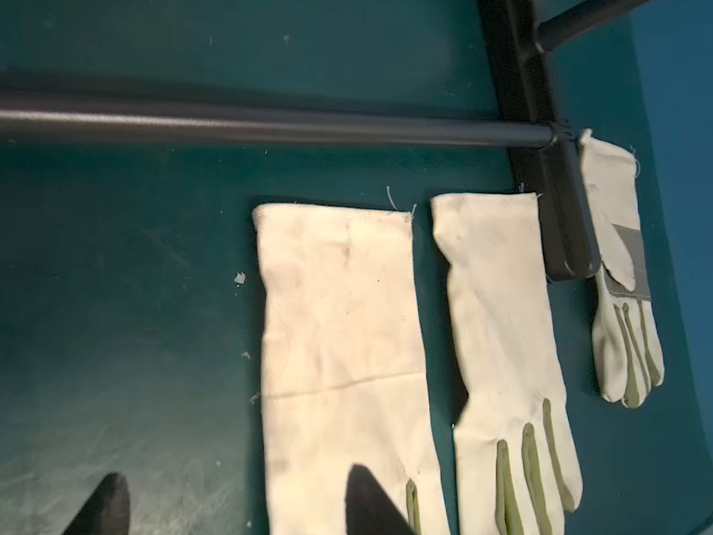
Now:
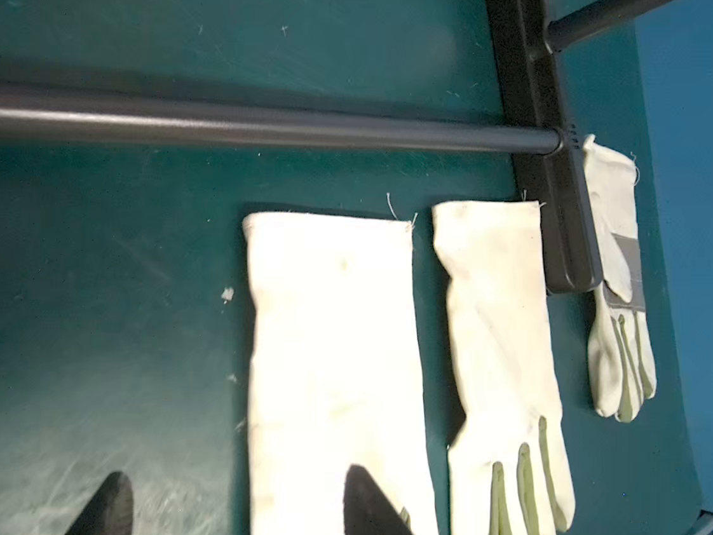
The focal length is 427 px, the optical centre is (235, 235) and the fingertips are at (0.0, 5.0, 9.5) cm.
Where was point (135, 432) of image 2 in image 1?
[159, 402]
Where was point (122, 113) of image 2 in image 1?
[134, 114]
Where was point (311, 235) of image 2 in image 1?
[316, 224]
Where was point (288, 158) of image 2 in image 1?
[294, 155]
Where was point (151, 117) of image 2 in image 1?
[160, 117]
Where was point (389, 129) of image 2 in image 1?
[385, 125]
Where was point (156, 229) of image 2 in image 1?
[175, 219]
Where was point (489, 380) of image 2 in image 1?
[491, 362]
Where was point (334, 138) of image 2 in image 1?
[334, 135]
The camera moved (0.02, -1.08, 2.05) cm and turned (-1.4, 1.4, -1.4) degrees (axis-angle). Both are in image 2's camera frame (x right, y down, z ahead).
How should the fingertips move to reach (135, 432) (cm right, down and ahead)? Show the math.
In image 1: (159, 402)
Lens distortion: small
With the camera's turn undone = (159, 402) rotated by (1.4, -1.4, 1.4) degrees = (145, 389)
Shift in y = 389 - 432 = -43 px
Pixels from centre = 389 - 235 = 154 px
Depth = (focal length * move down - pixels from centre * move ahead) / shift = (427 * (-1.08) - 154 * 2.05) / (-43) = (-461.16 - 315.7) / (-43) = -776.86 / (-43) = 18.1 cm
Right of the camera: about -4.3 cm
Down from the camera: about 7.8 cm
From the fingertips = (right, down, depth) - fingertips = (-4.3, 7.8, 18.1) - (0.0, 5.0, 9.5) = (-4.3, 2.8, 8.6) cm
Between the fingers? no
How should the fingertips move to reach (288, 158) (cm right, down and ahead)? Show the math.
In image 1: (294, 155)
Lens distortion: small
With the camera's turn undone = (294, 155) rotated by (1.4, -1.4, 1.4) degrees = (286, 146)
Shift in y = 146 - 158 = -12 px
Pixels from centre = 146 - 235 = -89 px
Depth = (focal length * move down - pixels from centre * move ahead) / shift = (427 * (-1.08) - (-89) * 2.05) / (-12) = (-461.16 - (-182.45)) / (-12) = -278.71 / (-12) = 23.2 cm
Right of the camera: about 2.9 cm
Down from the camera: about -3.9 cm
From the fingertips = (right, down, depth) - fingertips = (2.9, -3.9, 23.2) - (0.0, 5.0, 9.5) = (2.9, -8.9, 13.7) cm
Between the fingers? no
